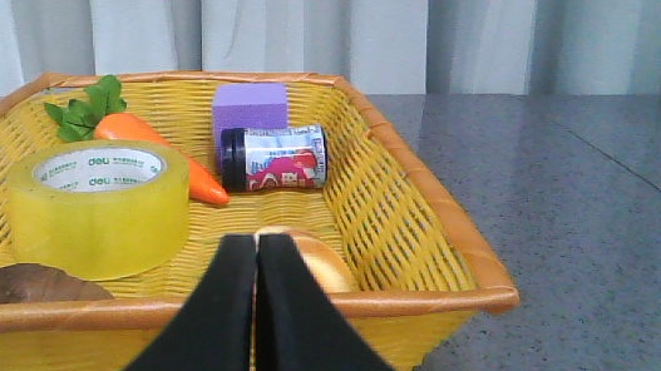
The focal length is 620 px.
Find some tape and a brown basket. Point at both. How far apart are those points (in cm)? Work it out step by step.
Tape: pixel (99, 212), depth ≈ 34.1 cm
Brown basket: pixel (425, 268), depth ≈ 28.5 cm
Offset across the image ≈ 16.5 cm
Depth offset = 34.1 - 28.5 = 5.6 cm
Distance = sqrt(offset across the image^2 + depth offset^2) = sqrt(16.5^2 + 5.6^2) = 17.4 cm
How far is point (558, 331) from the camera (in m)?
0.324
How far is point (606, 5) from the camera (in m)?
0.722
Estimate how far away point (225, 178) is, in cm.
45.7
